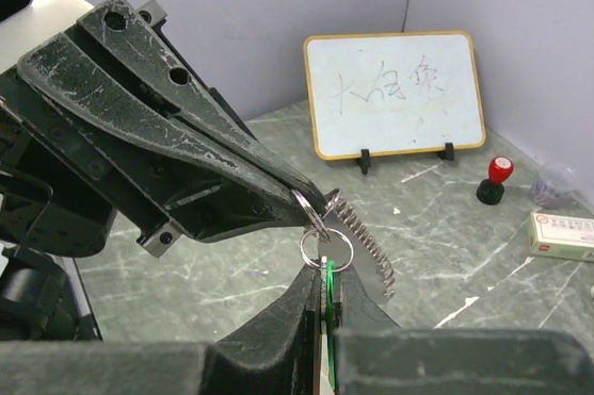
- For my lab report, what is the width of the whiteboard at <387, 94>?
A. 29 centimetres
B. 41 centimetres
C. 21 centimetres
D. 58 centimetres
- C
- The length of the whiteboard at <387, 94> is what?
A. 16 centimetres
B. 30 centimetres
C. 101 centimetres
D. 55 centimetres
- B
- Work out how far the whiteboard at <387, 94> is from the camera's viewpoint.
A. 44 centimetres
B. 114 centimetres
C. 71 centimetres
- C
